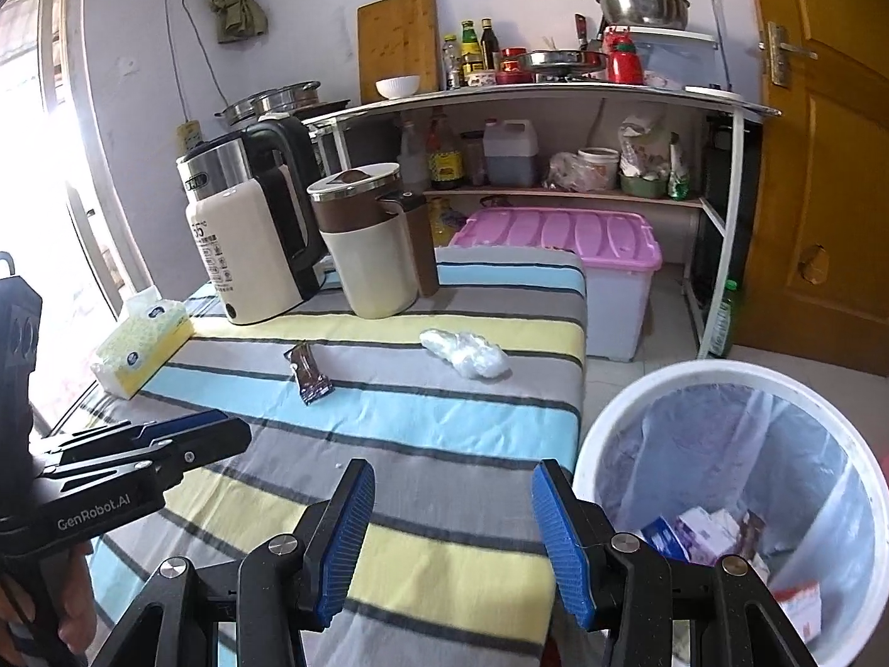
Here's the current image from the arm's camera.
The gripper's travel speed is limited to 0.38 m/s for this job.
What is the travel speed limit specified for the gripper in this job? 0.38 m/s
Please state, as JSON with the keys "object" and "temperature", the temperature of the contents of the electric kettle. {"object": "electric kettle", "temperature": "cannot be determined from the photo"}
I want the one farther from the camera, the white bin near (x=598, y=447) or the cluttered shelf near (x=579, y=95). The cluttered shelf.
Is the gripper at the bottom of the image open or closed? It is open.
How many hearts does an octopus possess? Three hearts.
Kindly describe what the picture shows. The picture shows a gripper in front of a table with a striped cloth, on which a kettle, a pitcher, a tissue pack and small pieces of packaging rest, with a lined waste bin to the right and shelving behind.
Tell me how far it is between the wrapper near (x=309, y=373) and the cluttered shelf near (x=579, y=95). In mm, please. Approx. 875 mm.
